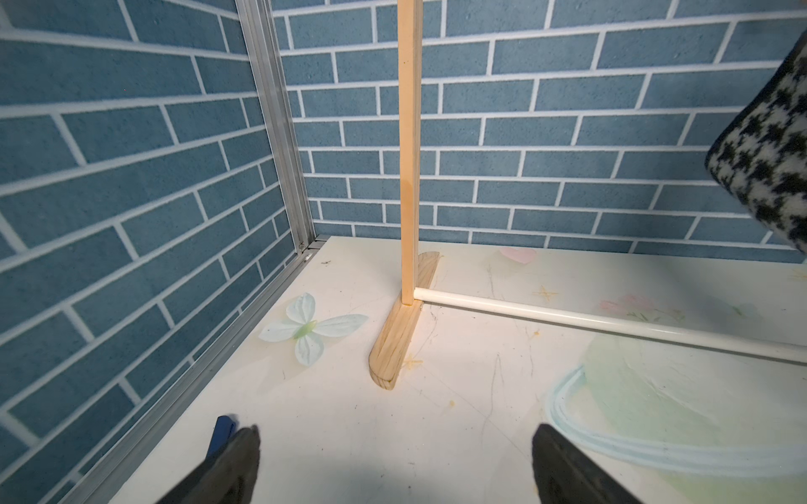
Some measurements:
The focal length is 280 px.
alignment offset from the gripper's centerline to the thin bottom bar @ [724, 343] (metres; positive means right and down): (0.314, 0.090)
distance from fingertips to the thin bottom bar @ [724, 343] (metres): 0.358
